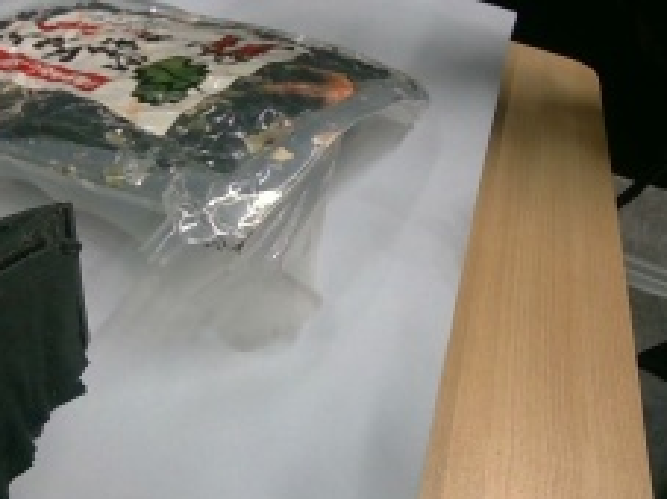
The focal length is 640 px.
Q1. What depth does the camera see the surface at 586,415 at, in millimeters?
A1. Approximately 221mm

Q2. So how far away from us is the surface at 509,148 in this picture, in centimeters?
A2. Approximately 35.0cm

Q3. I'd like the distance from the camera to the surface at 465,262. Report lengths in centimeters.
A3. Approximately 26.9cm

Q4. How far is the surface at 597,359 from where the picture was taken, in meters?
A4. Approximately 0.242m

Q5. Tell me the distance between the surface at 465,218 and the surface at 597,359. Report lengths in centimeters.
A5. Approximately 7.4cm

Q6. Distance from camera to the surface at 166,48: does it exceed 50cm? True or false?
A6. False

